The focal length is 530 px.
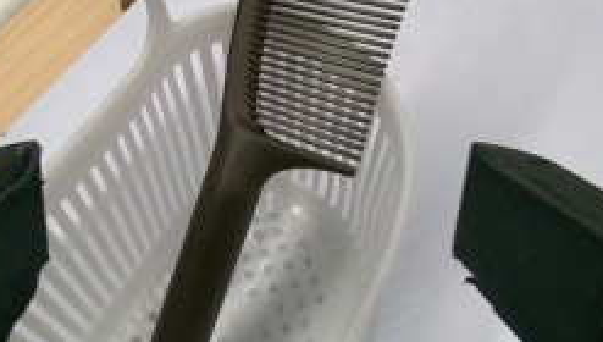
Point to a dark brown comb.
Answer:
(233, 181)

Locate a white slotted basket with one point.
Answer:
(394,160)

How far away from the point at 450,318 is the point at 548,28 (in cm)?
17.5

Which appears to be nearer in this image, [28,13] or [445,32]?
[445,32]

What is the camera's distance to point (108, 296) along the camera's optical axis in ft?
0.633

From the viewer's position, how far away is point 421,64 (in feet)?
0.948

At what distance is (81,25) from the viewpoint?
333 mm

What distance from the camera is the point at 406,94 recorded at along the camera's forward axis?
0.910 ft

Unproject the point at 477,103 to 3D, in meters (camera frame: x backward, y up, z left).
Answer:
(-0.274, 0.033, -0.083)

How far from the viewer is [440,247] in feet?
0.755

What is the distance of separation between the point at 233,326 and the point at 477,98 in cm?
16.3

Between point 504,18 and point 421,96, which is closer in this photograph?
point 421,96

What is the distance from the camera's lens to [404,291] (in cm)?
21.9

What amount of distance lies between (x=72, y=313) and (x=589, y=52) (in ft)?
0.906

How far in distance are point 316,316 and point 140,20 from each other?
20.7cm

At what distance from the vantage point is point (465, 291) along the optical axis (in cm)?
21.9

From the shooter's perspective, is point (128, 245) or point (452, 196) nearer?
point (128, 245)

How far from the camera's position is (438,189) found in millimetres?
246

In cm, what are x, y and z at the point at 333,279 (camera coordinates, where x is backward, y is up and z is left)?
(-21.6, -4.3, -1.2)
